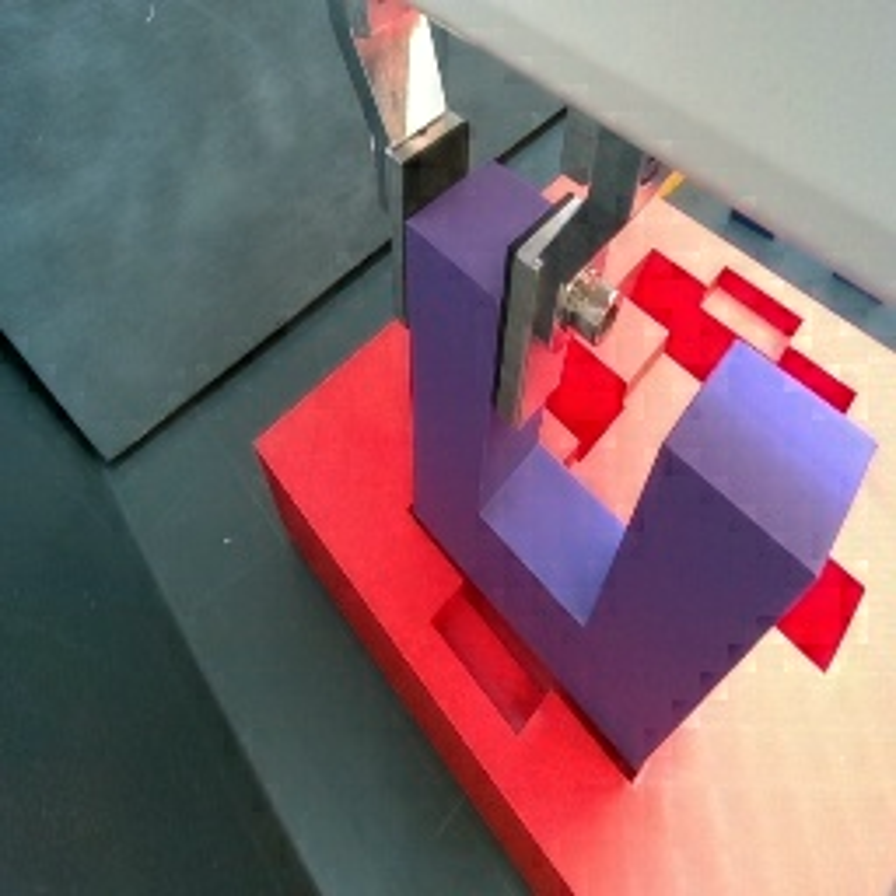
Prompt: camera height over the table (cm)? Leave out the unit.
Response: 23.2

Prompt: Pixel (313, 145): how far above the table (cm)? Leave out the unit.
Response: 5.3

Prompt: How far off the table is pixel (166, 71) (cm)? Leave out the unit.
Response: 9.6

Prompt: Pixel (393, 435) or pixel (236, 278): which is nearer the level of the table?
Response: pixel (236, 278)

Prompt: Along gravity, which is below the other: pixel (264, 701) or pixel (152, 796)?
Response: pixel (264, 701)

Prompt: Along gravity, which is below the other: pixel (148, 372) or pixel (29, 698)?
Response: pixel (148, 372)

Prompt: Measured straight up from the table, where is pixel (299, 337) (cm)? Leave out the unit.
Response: 0.0

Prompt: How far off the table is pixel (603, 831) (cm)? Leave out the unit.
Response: 5.2

